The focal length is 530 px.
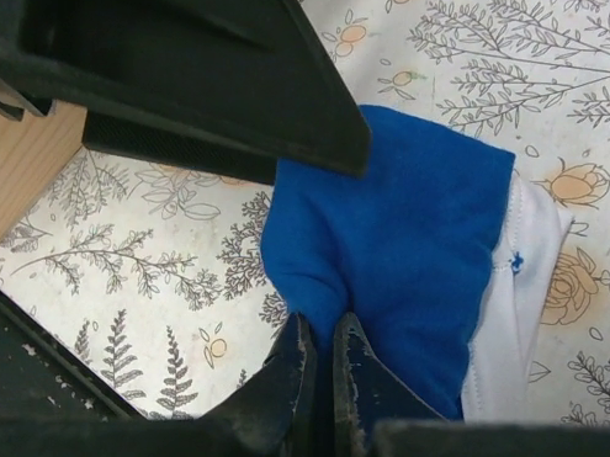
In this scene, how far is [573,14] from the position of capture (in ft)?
0.71

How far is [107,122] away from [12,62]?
108 mm

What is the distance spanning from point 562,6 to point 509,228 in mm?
115

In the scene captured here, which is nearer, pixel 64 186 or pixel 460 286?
pixel 460 286

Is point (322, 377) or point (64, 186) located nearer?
point (322, 377)

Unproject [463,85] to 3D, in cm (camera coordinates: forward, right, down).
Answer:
(22.2, 6.6, -5.9)

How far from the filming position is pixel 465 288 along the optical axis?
14.8 centimetres

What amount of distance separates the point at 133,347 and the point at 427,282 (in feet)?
0.45

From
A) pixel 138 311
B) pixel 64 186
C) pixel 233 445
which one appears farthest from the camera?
pixel 64 186

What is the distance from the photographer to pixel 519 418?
15.4 centimetres

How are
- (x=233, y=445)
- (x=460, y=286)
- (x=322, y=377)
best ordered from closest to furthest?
(x=233, y=445)
(x=322, y=377)
(x=460, y=286)

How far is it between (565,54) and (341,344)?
0.535 ft

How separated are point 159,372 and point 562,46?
208 millimetres

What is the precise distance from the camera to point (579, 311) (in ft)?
0.53

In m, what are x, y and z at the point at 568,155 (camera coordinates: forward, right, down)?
(0.189, 0.095, -0.026)

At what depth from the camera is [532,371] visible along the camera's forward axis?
0.524ft

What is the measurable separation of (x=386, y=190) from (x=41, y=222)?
215 millimetres

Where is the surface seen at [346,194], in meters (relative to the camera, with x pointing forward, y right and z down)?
(0.151, 0.012, -0.009)

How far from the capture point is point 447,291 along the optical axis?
0.483 feet

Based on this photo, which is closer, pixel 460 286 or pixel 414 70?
pixel 460 286

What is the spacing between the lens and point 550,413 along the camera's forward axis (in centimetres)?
15.2

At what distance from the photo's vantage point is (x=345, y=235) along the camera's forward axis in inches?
5.78

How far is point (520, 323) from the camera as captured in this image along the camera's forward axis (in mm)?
162
